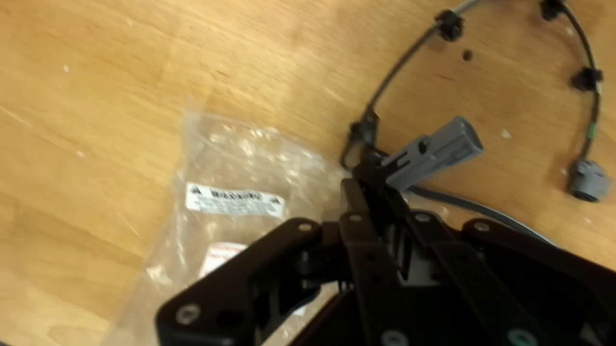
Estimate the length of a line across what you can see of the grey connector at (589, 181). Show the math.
Actual span ≈ 3.6 cm
Edges: (586, 200), (594, 162)
Apparent span = √((594 - 586)² + (200 - 162)²) = 39 px
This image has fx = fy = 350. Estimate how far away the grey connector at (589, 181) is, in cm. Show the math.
Distance = focal length × actual span / apparent span = 350 × 3.6 / 39 = 32.3 cm
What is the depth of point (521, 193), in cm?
32.8
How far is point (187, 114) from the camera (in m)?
0.337
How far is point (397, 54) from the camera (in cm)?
31.8
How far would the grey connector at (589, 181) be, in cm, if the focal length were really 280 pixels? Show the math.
Distance = focal length × actual span / apparent span = 280 × 3.6 / 39 = 25.8 cm
